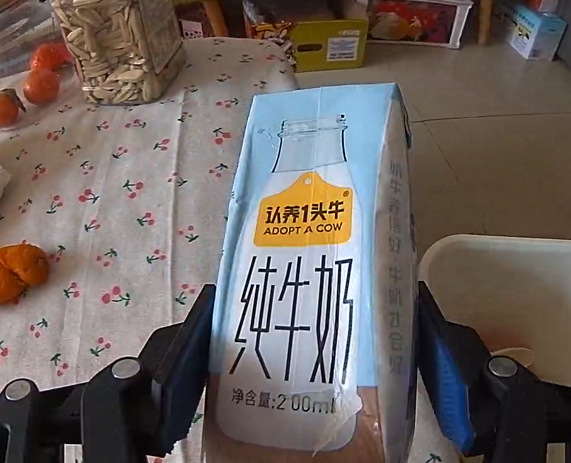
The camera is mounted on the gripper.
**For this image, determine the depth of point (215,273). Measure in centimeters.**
About 21.8 centimeters.

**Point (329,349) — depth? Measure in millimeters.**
About 83 millimeters.

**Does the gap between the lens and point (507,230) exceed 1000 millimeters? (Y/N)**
N.

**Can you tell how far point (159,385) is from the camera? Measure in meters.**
I'd estimate 0.073 meters.

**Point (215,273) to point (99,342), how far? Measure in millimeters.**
They're about 79 millimeters apart.

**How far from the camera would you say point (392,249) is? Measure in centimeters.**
Approximately 9.1 centimeters.

